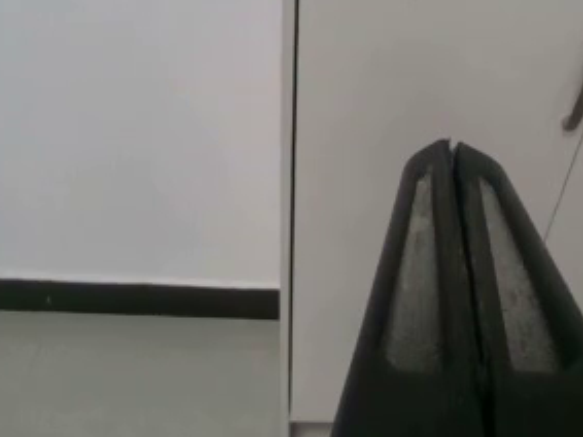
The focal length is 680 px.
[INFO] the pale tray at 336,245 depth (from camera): Not visible.
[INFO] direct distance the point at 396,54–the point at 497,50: 9 cm.
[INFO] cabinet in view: Yes.
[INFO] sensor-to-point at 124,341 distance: 128 cm.
